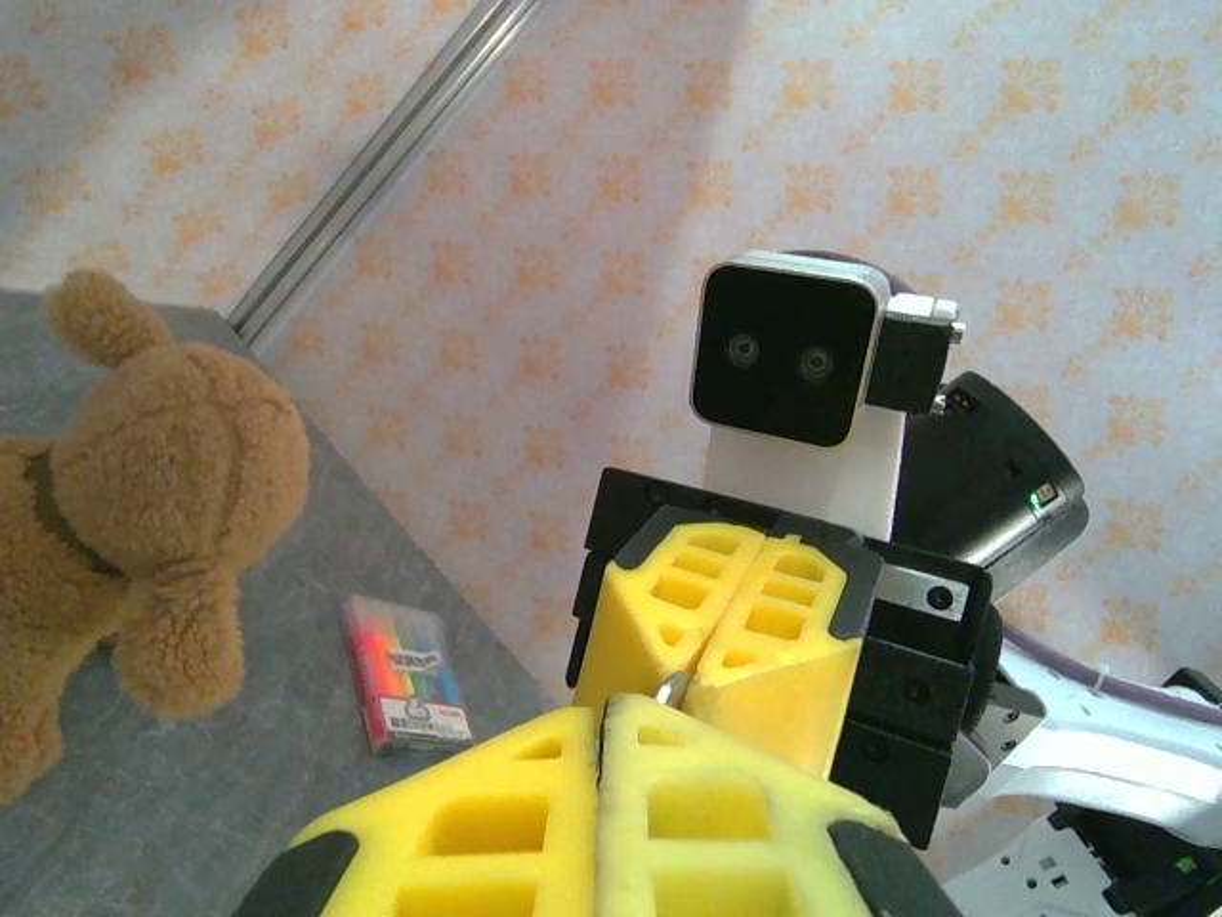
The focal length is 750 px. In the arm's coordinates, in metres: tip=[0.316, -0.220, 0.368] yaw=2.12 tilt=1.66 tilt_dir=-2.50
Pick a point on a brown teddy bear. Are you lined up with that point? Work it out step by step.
Brown teddy bear: pixel (138, 514)
Spot straight below the gripper: below the image
Error right in the image ≈ -0.105 m
Error up in the image ≈ 0.220 m
Image right, in the arm's axes = (cos(yaw), sin(yaw)) = (cos(2.12), sin(2.12)) = (-0.522, 0.853)
Image up, in the arm's axes = (-sin(yaw), cos(yaw)) = (-0.853, -0.522)
Move = error right · image right + error up · image up = -0.105 · (-0.522, 0.853) + 0.220 · (-0.853, -0.522) = (-0.133, -0.204) m
Goal = tip + move = (0.316, -0.220) + (-0.133, -0.204) = (0.183, -0.424) m
Distance to move = √((-0.133)² + (-0.204)²) = 0.244 m
Lined up (within 0.02 m)? 0.244 ≥ 0.02, so no
